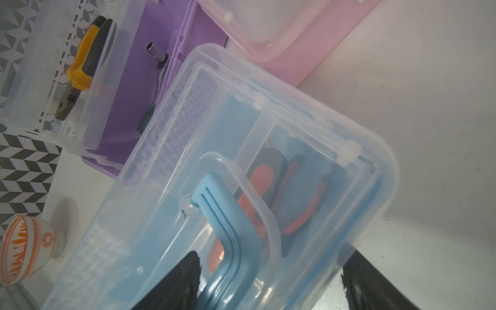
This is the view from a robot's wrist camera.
the pliers near (80, 72) vertical offset from gripper line, end-effector frame - 3 inches up
TCP approach distance the pliers near (80, 72) - 9 inches
the pliers near (80, 72) L-R distance from jaws - 10 inches to the left
